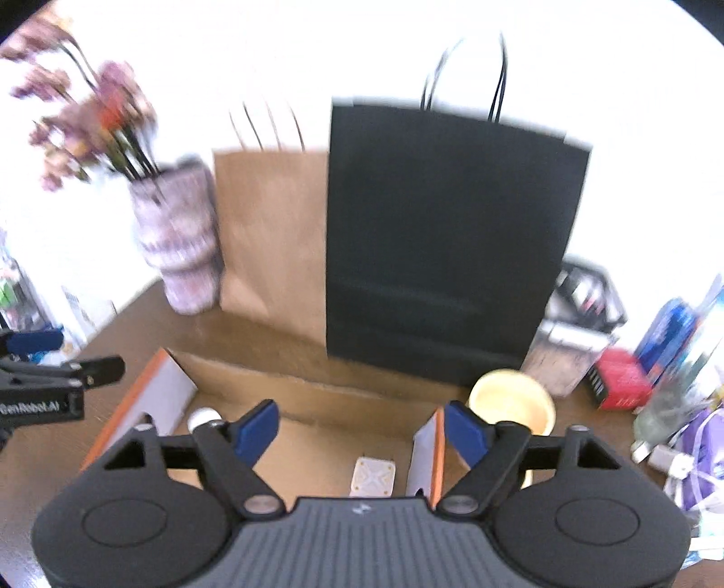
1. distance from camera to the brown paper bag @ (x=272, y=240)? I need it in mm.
430 millimeters
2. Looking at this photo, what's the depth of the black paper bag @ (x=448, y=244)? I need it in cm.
32.0 centimeters
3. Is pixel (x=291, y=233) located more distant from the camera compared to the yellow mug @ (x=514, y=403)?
yep
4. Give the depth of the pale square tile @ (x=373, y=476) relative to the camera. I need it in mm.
299 millimeters
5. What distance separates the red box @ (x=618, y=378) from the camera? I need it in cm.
38.4 centimeters
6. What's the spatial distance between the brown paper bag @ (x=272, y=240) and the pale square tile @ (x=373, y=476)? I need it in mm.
318 millimeters
